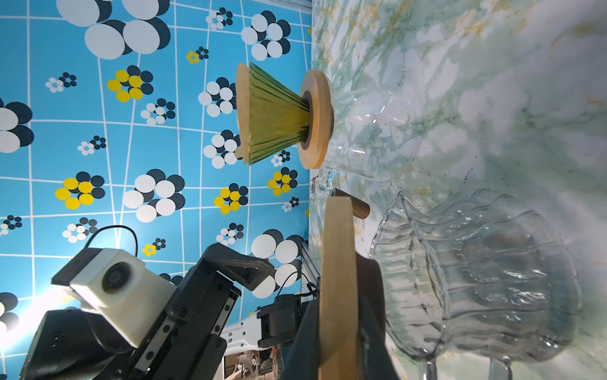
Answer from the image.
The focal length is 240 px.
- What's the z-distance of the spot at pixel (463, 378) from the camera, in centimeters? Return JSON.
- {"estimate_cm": 21.1}
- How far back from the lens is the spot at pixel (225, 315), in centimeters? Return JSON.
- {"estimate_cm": 28.5}
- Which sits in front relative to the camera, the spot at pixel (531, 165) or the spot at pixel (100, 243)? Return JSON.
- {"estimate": "spot at pixel (531, 165)"}
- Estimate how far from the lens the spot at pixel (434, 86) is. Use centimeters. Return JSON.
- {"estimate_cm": 22.7}
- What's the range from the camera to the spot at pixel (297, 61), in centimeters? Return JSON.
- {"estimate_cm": 75.9}
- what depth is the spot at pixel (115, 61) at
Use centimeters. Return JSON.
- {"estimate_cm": 66.0}
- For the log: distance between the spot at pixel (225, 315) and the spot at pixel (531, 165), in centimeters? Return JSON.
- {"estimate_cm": 31.4}
